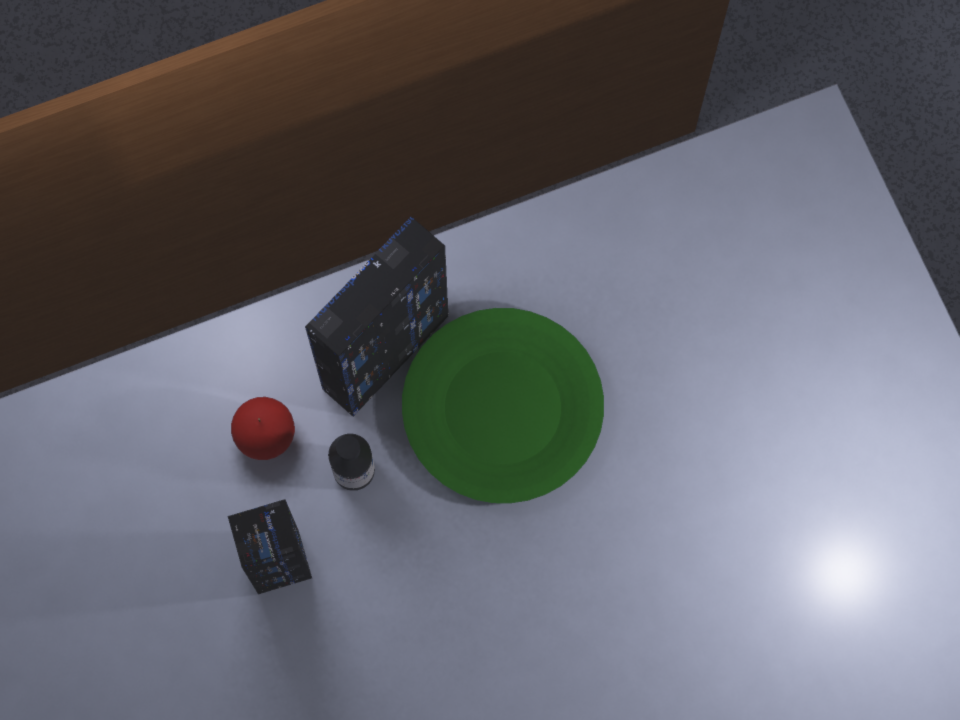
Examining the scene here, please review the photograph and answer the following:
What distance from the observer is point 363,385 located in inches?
104.36

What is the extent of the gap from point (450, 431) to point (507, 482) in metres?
0.104

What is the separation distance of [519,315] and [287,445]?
358mm

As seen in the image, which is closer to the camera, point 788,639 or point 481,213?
point 788,639

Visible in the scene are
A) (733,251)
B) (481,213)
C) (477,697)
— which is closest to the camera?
(477,697)

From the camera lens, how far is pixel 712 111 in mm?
3781

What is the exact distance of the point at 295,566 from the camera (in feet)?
8.409

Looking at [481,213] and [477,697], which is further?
[481,213]

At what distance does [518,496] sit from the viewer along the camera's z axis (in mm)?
2678

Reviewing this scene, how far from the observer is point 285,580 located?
103.43 inches

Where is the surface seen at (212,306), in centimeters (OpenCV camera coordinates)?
(-47.6, -9.5, 364.0)

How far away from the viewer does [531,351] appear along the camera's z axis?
2746 mm

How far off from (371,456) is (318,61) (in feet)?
1.986

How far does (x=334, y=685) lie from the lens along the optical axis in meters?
2.629

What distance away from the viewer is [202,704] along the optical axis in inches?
103.22

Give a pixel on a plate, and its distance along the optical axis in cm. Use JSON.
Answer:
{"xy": [503, 405], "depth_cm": 272.8}

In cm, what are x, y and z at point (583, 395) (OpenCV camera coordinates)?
(13.8, 4.7, 272.2)

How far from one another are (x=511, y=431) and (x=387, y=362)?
19.3cm
